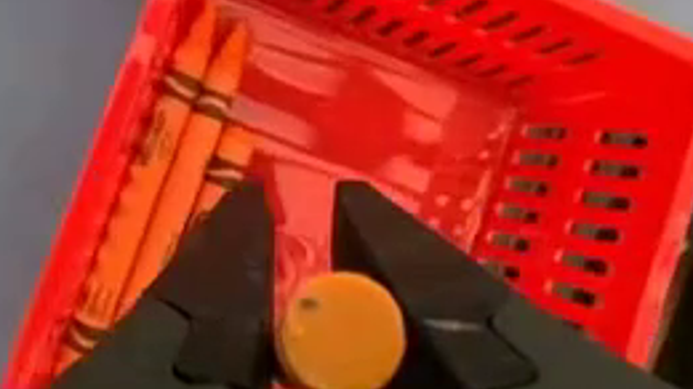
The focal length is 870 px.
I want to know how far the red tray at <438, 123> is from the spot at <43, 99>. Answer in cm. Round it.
My estimate is 10 cm.
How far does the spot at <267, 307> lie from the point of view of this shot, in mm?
It's roughly 77 mm from the lens.
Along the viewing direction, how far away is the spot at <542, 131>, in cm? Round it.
It's about 22 cm away.
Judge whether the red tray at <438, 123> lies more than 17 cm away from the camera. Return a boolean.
true
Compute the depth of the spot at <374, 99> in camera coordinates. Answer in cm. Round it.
22 cm or so.
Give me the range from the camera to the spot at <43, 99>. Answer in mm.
It's about 193 mm away.
